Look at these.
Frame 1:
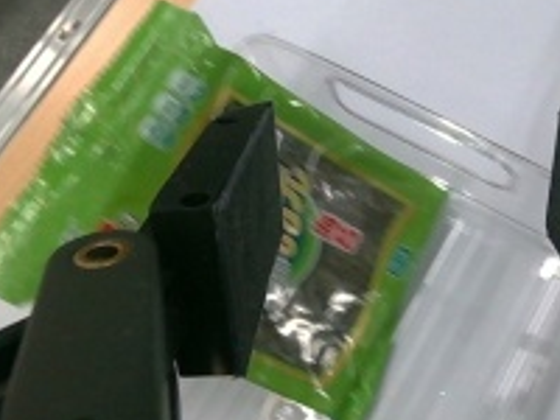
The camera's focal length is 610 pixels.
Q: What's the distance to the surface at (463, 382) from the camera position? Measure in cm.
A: 26.0
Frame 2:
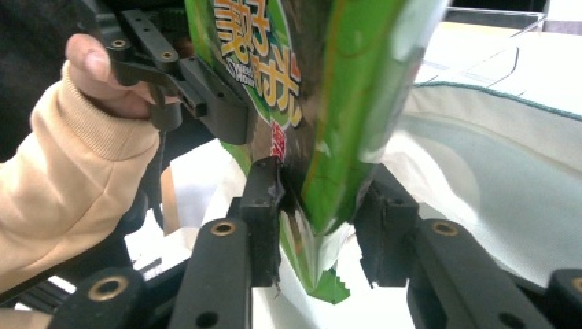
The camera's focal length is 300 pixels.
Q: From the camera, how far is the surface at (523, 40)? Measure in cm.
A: 26.7
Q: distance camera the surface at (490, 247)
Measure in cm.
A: 17.2
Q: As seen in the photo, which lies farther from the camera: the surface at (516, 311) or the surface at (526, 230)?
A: surface at (526, 230)
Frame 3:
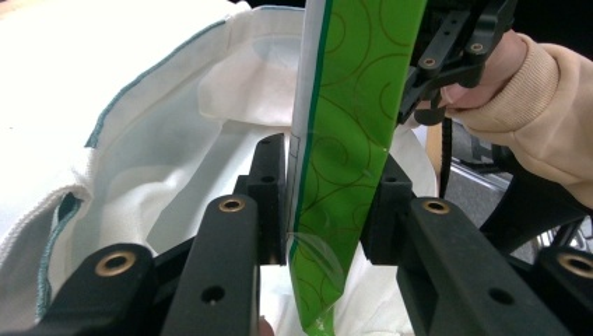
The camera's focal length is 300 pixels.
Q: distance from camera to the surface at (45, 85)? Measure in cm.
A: 29.6
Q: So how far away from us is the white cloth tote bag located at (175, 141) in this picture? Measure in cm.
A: 22.7
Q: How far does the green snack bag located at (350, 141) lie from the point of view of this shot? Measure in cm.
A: 7.8
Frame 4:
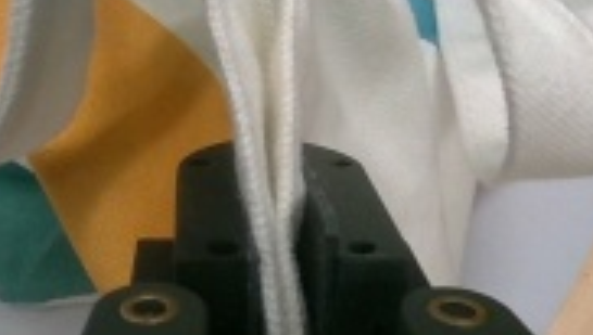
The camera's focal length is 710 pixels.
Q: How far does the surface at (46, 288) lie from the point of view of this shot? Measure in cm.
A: 17.6
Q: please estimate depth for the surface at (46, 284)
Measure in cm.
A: 17.6
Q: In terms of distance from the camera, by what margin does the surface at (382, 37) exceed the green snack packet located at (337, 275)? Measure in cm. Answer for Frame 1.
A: 6.2
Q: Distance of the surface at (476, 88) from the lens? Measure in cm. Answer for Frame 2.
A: 14.6
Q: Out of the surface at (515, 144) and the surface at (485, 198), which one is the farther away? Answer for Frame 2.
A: surface at (485, 198)
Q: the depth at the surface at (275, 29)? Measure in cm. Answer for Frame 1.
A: 33.5
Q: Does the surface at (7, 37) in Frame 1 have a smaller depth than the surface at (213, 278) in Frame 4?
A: No
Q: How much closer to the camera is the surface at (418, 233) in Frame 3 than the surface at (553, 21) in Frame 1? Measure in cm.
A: 22.3
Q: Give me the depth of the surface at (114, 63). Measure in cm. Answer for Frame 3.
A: 33.7
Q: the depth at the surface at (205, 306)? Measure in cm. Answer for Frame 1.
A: 8.5
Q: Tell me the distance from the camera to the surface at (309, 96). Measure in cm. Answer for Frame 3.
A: 7.5
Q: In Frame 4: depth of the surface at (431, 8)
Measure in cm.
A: 19.0
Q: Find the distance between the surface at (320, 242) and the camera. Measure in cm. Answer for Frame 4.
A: 8.8
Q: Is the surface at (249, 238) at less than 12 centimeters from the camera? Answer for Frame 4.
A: Yes
